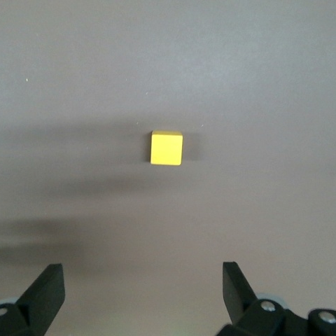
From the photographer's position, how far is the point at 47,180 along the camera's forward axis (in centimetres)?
50.2

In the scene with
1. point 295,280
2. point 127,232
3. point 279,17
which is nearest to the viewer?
point 279,17

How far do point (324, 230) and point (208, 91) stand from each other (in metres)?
0.360

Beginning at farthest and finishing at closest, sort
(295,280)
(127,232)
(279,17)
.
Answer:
(295,280), (127,232), (279,17)

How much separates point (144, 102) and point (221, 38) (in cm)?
16.3

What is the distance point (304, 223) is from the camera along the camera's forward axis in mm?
537

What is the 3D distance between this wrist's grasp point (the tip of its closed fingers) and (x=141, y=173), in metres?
0.344

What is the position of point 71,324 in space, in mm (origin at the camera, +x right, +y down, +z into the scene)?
(-214, 348, 589)

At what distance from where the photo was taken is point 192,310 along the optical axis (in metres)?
0.586

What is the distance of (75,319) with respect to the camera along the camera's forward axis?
1.923 ft

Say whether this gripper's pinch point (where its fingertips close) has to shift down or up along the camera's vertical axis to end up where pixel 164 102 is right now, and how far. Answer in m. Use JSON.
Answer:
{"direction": "up", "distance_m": 0.174}

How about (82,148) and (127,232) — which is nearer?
(82,148)

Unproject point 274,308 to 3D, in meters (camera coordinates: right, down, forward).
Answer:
(0.041, 0.054, 0.103)

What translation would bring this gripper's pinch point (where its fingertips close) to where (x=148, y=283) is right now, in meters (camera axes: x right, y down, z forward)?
(-0.027, 0.183, 0.403)

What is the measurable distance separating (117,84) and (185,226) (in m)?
0.292

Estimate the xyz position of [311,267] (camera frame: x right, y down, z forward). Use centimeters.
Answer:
(29.7, 20.6, 56.4)

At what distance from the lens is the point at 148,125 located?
18.87 inches

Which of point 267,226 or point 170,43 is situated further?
point 267,226

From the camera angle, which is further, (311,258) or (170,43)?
(311,258)

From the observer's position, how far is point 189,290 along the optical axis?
572mm

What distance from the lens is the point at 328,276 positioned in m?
0.571

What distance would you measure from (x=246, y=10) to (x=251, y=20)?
16 mm

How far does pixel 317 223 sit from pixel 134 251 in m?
0.367

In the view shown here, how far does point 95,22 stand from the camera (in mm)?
433

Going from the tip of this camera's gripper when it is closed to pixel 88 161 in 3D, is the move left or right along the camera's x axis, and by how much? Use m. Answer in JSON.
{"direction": "left", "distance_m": 0.131}

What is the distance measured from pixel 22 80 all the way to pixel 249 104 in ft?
1.291
